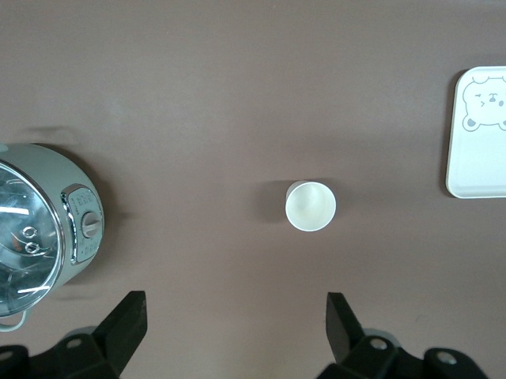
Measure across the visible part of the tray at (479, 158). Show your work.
Physical size ≈ 22.5 cm
Edges: (475, 67), (475, 198)
Size in the image = 198 − 67 = 131 px
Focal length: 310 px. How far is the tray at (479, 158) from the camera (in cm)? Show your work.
Depth = focal length × physical size ÷ size in the image = 310 × 22.5 ÷ 131 = 53.2 cm
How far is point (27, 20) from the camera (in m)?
0.48
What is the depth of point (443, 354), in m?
0.10
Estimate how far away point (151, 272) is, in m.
0.57
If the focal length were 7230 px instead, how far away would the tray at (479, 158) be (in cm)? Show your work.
Depth = focal length × physical size ÷ size in the image = 7230 × 22.5 ÷ 131 = 1241.8 cm
